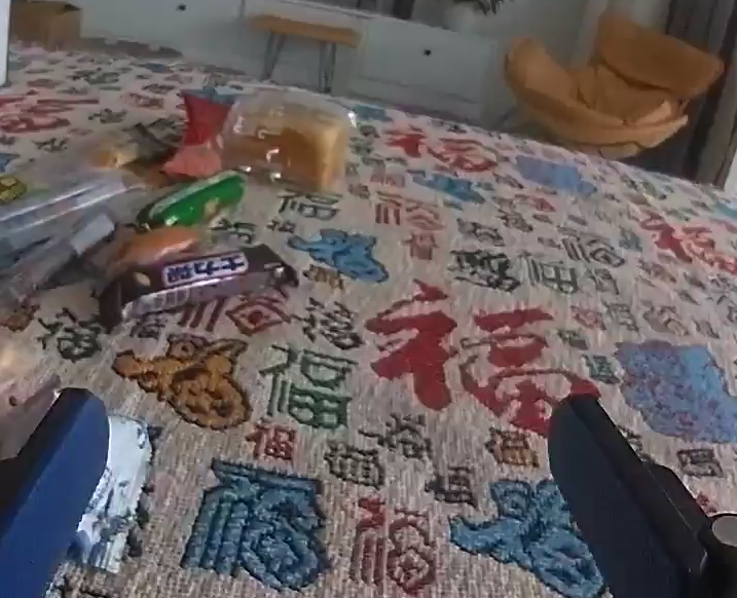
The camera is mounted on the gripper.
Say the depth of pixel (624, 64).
232.4cm
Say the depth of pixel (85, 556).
16.7cm
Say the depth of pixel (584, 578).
20.6cm
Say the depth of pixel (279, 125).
43.3cm
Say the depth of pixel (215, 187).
38.2cm
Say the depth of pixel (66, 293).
28.4cm
